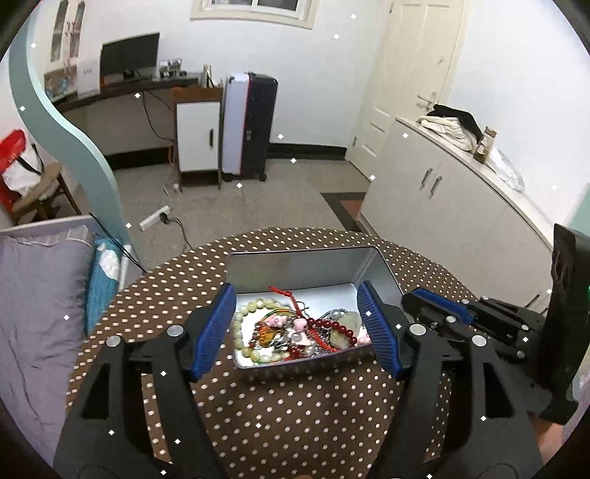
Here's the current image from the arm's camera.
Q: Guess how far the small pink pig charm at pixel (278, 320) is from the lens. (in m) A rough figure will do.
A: As far as I can tell, the small pink pig charm at pixel (278, 320) is 0.19 m from the camera.
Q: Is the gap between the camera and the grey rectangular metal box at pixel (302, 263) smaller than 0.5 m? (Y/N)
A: Y.
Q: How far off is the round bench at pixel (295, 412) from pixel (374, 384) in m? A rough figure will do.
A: The straight-line distance between pixel (374, 384) and the round bench at pixel (295, 412) is 0.08 m.
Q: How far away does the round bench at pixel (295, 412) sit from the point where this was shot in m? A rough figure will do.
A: Measured from the camera, the round bench at pixel (295, 412) is 0.14 m away.
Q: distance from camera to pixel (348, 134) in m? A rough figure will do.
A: Pixel (348, 134) has a depth from the camera of 2.24 m.
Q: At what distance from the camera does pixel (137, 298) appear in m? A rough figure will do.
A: Relative to the camera, pixel (137, 298) sits at a depth of 0.19 m.
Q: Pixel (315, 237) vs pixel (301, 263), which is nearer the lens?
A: Comparing how far pixel (315, 237) and pixel (301, 263) are from the camera, the nearer is pixel (301, 263).
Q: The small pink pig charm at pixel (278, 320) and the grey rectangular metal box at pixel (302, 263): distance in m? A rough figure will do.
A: Straight-line distance, the small pink pig charm at pixel (278, 320) to the grey rectangular metal box at pixel (302, 263): 0.06 m.
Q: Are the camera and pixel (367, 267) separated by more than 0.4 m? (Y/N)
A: N.
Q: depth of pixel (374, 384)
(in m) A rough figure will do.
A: The scene depth at pixel (374, 384) is 0.17 m.
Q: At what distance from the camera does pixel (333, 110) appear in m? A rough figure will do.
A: From where the picture was taken, pixel (333, 110) is about 2.01 m away.
